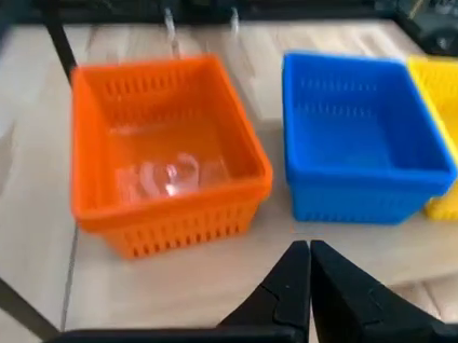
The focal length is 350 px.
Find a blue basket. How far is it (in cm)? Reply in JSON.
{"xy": [366, 155], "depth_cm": 32.3}
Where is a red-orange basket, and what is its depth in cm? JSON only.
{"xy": [162, 125], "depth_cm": 32.5}
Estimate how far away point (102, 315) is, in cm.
22.0
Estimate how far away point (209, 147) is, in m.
0.33
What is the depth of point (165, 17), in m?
0.57
